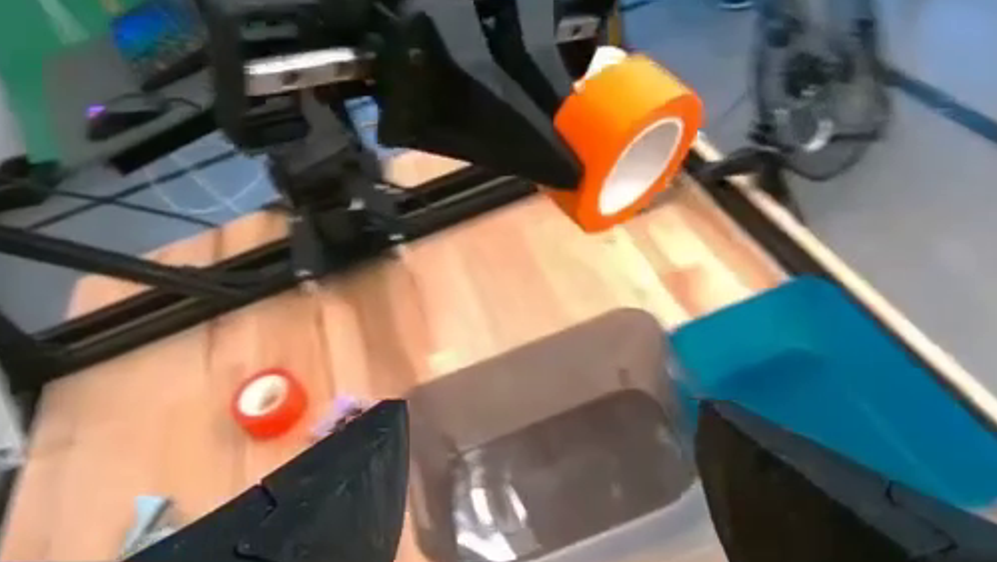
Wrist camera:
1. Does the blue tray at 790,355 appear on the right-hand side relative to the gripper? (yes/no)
yes
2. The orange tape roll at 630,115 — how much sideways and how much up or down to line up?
3.0 cm to the right and 4.2 cm up
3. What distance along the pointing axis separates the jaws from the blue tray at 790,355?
approx. 35.3 cm
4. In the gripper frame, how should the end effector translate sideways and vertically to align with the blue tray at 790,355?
20.9 cm to the right and 14.8 cm down
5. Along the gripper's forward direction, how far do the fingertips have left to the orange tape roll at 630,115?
approx. 11.8 cm
